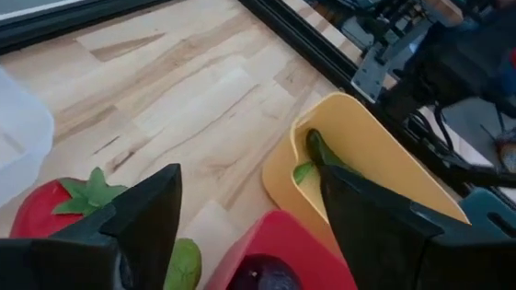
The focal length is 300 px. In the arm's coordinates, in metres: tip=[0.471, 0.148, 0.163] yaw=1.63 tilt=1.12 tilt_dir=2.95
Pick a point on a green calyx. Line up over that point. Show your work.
Green calyx: at (91, 193)
Going straight down, the gripper lands at: (140, 280)
Error right in the image ≈ -0.051 m
Error up in the image ≈ 0.030 m
Image right, in the arm's axes = (cos(yaw), sin(yaw)) = (cos(1.63), sin(1.63)) = (-0.059, 0.998)
Image up, in the arm's axes = (-sin(yaw), cos(yaw)) = (-0.998, -0.059)
Move = error right × image right + error up × image up = -0.051 × (-0.059, 0.998) + 0.030 × (-0.998, -0.059) = (-0.027, -0.053) m
Target = tip + move = (0.471, 0.148) + (-0.027, -0.053) = (0.444, 0.095) m
Distance to move = √((-0.027)² + (-0.053)²) = 0.059 m
Lined up already (within 0.02 m)? 0.059 ≥ 0.02, so no
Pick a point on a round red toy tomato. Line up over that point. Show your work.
Round red toy tomato: at (69, 197)
Going straight down, the gripper lands at: (140, 280)
Error right in the image ≈ -0.063 m
Error up in the image ≈ 0.024 m
Image right, in the arm's axes = (cos(yaw), sin(yaw)) = (cos(1.63), sin(1.63)) = (-0.059, 0.998)
Image up, in the arm's axes = (-sin(yaw), cos(yaw)) = (-0.998, -0.059)
Move = error right × image right + error up × image up = -0.063 × (-0.059, 0.998) + 0.024 × (-0.998, -0.059) = (-0.020, -0.064) m
Target = tip + move = (0.471, 0.148) + (-0.020, -0.064) = (0.451, 0.084) m
Distance to move = √((-0.020)² + (-0.064)²) = 0.067 m
Lined up already (within 0.02 m)? 0.067 ≥ 0.02, so no
